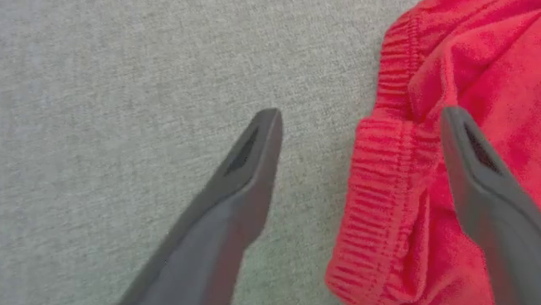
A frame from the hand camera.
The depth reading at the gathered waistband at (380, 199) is 11.9 cm.
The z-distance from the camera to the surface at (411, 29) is 14.5 cm.
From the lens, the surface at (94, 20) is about 18.9 cm away.
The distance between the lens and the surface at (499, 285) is 7.1 cm.
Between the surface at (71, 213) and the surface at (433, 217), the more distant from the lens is the surface at (71, 213).
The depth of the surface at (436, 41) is 14.0 cm.
